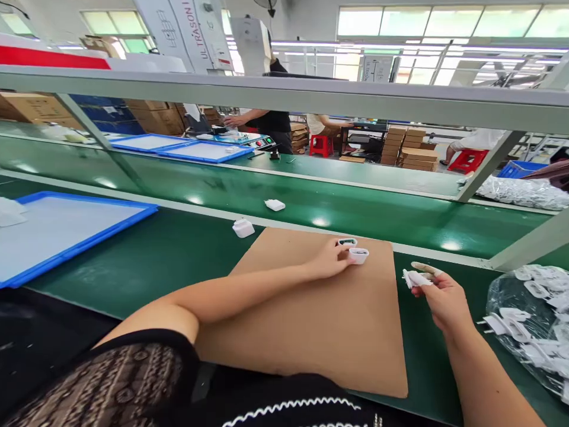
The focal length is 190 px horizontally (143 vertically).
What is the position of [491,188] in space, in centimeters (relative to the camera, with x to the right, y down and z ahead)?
(89.1, -14.8, 60.7)

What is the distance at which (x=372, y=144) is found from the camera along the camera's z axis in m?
2.796

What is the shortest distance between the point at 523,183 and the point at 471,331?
0.984 meters

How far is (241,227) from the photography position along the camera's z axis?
0.561 metres

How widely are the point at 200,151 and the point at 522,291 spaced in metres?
1.629

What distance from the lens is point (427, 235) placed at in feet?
2.523

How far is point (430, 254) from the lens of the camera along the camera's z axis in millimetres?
416

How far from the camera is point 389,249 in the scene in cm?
45.1

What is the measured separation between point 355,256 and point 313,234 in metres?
0.180

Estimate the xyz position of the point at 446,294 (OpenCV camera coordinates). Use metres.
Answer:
(0.258, 0.178, 0.240)

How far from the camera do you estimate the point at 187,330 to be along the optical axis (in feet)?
0.906

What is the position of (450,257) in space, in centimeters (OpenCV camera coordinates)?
(43.8, 15.9, 39.6)

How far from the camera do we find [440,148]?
2.624m

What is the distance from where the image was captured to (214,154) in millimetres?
1269

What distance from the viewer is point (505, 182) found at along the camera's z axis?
61.3 cm

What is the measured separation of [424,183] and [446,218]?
0.936 ft
